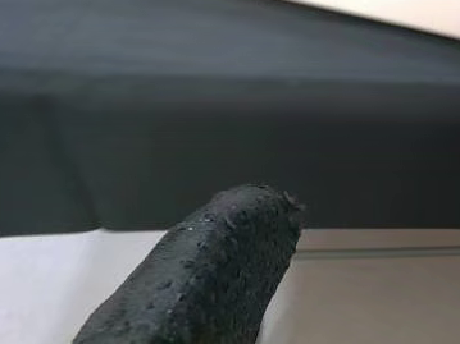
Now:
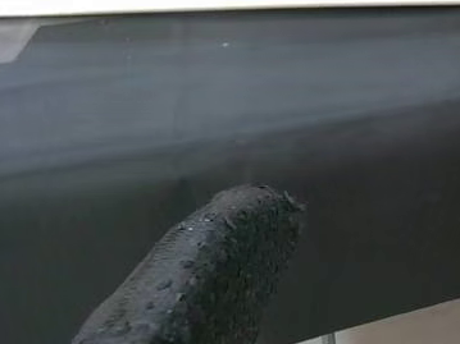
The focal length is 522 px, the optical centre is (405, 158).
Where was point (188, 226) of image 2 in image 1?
on the gripper
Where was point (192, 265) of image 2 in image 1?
on the gripper
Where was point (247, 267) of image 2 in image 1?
on the gripper
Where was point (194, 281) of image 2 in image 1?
on the gripper
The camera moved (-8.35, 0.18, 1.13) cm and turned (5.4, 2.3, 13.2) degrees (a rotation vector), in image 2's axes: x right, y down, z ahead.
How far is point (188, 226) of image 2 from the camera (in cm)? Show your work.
Same point in image 1: it moves with the camera, so can't triangulate
Estimated depth ~ 7.6 cm
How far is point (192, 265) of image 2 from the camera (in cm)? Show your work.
Same point in image 1: it moves with the camera, so can't triangulate
Estimated depth ~ 6.7 cm
